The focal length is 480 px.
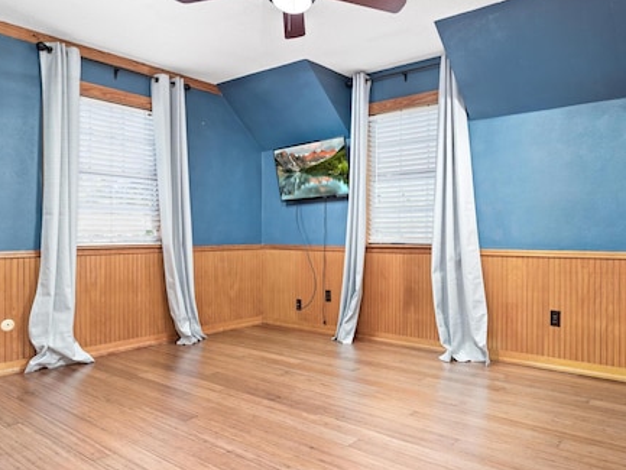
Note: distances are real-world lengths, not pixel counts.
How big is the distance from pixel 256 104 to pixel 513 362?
3526 mm

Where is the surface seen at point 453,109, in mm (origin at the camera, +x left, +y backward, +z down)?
(-1152, -3833, -1025)

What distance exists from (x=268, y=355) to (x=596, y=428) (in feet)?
8.31

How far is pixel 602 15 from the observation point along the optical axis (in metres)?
2.86

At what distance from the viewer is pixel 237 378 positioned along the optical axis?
341 centimetres

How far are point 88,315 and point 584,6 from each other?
433 cm

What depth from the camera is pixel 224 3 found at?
10.7 ft

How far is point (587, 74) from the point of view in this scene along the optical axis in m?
3.19

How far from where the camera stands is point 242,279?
534 centimetres

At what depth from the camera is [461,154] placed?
12.5 feet

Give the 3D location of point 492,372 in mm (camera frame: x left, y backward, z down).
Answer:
(-1341, -3405, 1027)

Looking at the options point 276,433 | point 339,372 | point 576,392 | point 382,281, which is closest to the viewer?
point 276,433

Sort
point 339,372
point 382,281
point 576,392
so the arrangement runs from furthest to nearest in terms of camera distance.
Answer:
point 382,281 > point 339,372 > point 576,392

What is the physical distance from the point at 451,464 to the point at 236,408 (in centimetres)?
132

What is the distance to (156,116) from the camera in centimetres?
456

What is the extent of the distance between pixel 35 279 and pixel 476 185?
3554mm

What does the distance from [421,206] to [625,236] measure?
1657 mm

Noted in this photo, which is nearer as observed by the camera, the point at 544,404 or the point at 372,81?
the point at 544,404

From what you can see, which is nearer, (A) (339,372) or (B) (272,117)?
(A) (339,372)

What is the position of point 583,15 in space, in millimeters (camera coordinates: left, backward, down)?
(-1717, -2915, -1393)

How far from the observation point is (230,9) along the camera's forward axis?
11.0ft

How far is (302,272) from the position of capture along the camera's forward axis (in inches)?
203

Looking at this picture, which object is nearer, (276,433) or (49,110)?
(276,433)
